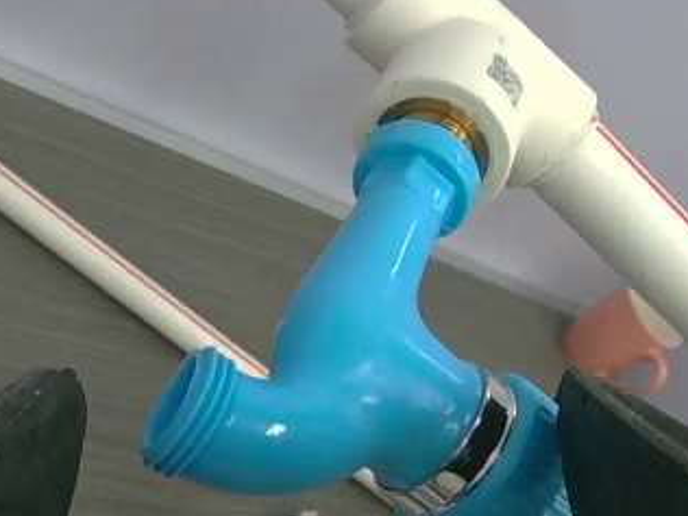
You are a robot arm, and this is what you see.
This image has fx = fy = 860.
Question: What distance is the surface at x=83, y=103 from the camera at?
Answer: Around 68.4 cm.

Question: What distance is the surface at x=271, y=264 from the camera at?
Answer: Around 71.5 cm.

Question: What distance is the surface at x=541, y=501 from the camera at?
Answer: Around 14.5 cm.

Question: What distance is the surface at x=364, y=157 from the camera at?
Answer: Around 18.7 cm.

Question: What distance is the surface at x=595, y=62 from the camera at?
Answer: Around 73.5 cm.

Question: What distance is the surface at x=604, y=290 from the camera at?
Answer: Around 99.6 cm.

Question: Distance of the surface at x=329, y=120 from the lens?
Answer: Around 76.1 cm.

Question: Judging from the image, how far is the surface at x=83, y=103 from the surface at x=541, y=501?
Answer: Around 61.3 cm.

